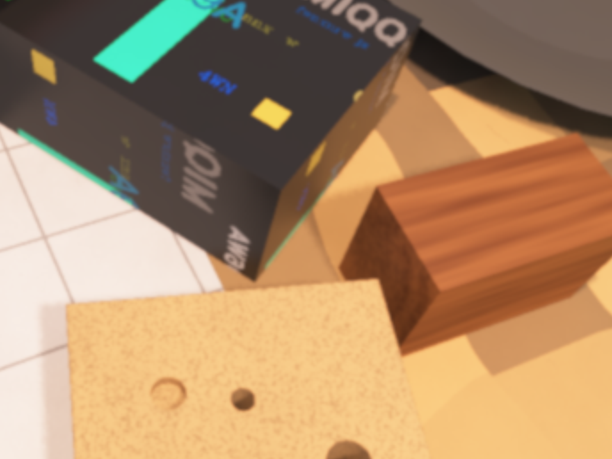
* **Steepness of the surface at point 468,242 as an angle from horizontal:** 0°
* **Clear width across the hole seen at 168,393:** 0.8 cm
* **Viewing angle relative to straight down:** 38°
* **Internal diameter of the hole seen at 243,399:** 0.6 cm
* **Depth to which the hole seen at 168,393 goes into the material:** 0.4 cm
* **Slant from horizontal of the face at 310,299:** 0°
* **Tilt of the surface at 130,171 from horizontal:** 90°
